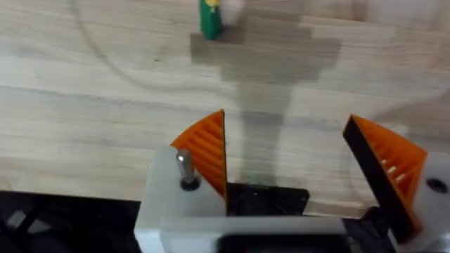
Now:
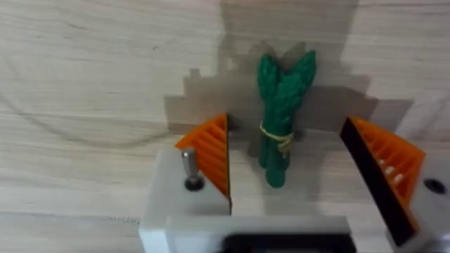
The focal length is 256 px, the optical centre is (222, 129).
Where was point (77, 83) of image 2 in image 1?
out of view
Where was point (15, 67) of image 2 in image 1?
out of view
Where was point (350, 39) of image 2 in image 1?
out of view
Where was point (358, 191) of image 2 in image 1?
[281, 75]
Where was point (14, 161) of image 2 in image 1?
[58, 36]
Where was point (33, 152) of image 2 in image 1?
[71, 29]
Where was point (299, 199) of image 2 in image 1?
[243, 81]
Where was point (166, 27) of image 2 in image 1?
out of view
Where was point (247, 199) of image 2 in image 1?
[208, 78]
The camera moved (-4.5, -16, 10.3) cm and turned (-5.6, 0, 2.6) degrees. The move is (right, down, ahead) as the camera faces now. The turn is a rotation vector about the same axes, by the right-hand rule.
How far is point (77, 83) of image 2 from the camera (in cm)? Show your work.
In image 1: out of view, so can't triangulate
Depth ≈ 16.3 cm
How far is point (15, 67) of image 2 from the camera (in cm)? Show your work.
In image 1: out of view, so can't triangulate
Depth ≈ 15.8 cm
